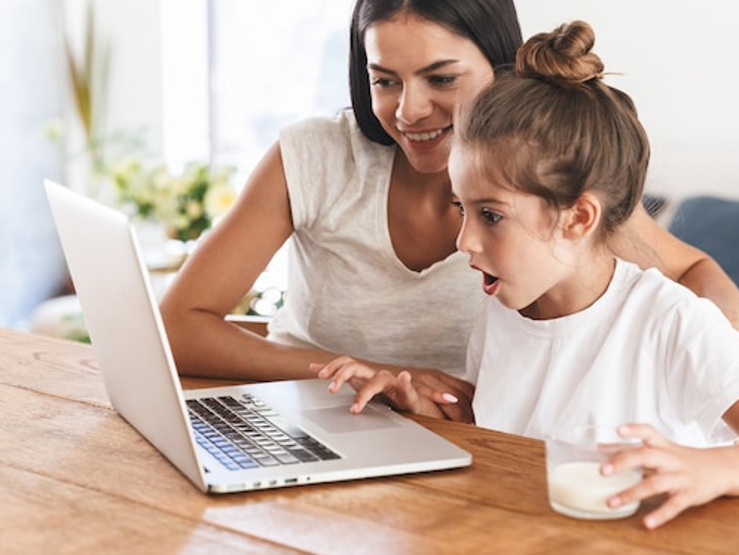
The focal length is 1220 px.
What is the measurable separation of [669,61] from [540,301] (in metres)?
2.84

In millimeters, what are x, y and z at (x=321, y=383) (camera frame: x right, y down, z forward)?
(-62, 137, 1589)

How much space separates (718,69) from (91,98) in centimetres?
276

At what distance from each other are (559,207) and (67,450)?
0.65 metres

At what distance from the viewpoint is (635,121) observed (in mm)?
1534

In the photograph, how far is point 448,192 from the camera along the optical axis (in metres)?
1.94

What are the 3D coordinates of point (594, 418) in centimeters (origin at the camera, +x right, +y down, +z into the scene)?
(27, 17, 149)

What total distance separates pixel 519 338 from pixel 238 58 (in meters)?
4.38

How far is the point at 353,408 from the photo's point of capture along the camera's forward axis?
1419 mm

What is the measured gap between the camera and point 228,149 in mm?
5800

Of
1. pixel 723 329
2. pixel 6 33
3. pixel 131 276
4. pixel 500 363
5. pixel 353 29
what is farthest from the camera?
pixel 6 33

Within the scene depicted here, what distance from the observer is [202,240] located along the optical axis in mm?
1915

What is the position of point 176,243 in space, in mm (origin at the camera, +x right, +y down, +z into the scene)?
(-591, -105, 3737)

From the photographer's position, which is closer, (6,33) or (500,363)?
(500,363)

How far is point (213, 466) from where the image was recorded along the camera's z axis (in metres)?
1.21

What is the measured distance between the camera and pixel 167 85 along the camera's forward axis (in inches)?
220

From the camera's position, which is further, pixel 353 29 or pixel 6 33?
pixel 6 33

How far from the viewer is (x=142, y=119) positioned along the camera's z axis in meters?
5.48

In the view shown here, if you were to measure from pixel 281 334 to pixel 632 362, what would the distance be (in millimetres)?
756

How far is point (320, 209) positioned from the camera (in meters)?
1.94

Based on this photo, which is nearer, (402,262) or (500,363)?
(500,363)

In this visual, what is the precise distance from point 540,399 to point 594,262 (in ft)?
0.61

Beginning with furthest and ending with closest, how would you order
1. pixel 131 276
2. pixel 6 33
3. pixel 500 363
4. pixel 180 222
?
pixel 6 33, pixel 180 222, pixel 500 363, pixel 131 276
